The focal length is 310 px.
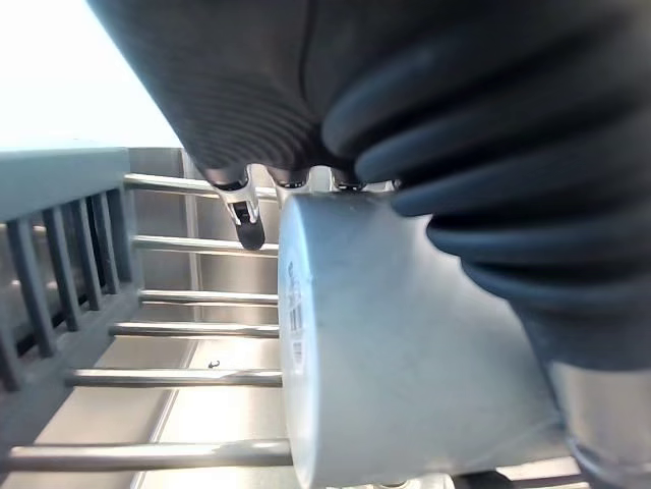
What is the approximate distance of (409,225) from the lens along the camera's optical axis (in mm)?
78

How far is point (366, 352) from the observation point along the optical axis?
6.7 centimetres

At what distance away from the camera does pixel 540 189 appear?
4.9 cm

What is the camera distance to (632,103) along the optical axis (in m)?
0.04

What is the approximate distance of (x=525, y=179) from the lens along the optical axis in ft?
0.16

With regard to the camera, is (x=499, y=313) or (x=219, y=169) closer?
(x=499, y=313)

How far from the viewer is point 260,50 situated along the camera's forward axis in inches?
2.11

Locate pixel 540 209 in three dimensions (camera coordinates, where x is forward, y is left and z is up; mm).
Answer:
(51, -34, 7)

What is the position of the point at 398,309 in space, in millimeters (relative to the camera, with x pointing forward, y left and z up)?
(70, -15, -13)

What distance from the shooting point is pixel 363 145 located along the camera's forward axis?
0.07m

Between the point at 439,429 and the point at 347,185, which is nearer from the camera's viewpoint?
the point at 439,429

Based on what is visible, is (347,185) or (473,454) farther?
(347,185)

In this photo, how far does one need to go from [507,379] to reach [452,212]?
42 millimetres

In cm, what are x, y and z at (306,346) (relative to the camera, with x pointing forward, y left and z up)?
(7.2, 0.6, -2.2)

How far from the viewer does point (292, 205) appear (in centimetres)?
9.0

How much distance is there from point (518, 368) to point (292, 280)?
2.42 inches

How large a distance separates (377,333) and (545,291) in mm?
33

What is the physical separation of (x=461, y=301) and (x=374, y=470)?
0.145 feet

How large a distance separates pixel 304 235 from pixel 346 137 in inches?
1.03

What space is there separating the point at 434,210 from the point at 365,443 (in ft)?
0.17

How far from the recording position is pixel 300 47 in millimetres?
53
